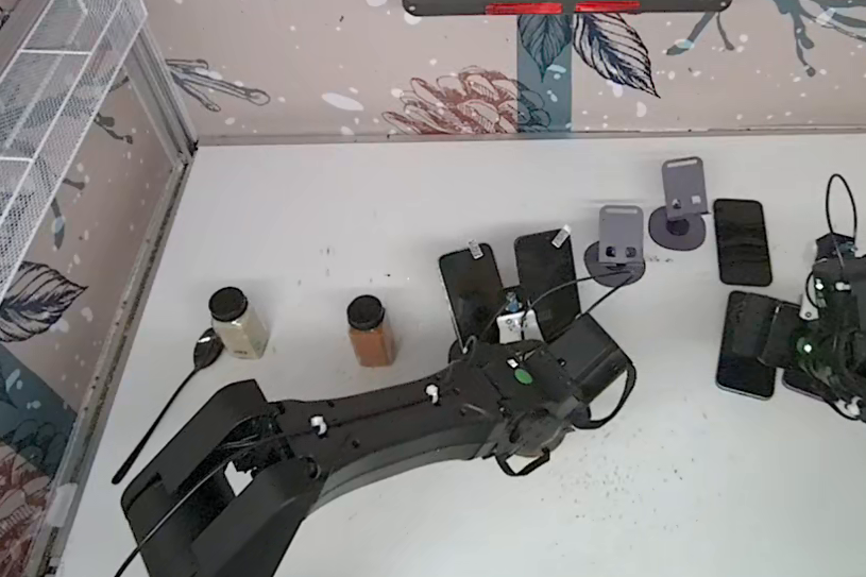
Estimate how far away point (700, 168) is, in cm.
106.2
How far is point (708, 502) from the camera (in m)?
0.861
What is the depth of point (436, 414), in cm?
54.7
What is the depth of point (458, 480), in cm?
88.5
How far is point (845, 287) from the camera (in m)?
0.678
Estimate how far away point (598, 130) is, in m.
1.278
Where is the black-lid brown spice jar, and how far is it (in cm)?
(367, 314), 90.8 cm
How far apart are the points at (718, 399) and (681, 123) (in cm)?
48.6
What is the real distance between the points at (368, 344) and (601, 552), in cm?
35.8
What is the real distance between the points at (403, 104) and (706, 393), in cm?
64.0
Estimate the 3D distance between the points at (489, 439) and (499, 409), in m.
0.023
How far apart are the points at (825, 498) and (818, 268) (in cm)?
32.6
